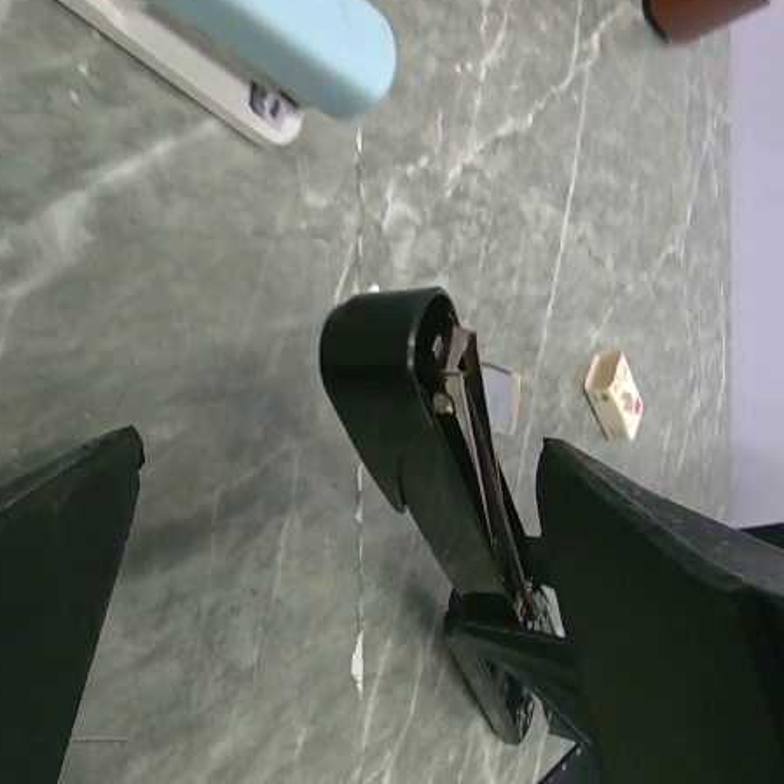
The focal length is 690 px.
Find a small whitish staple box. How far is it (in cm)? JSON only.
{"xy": [612, 386], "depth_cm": 40.6}
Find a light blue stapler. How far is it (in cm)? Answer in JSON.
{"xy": [254, 28], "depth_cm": 16.4}
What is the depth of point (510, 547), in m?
0.198
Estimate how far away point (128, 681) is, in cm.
18.3
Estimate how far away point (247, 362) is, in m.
0.215
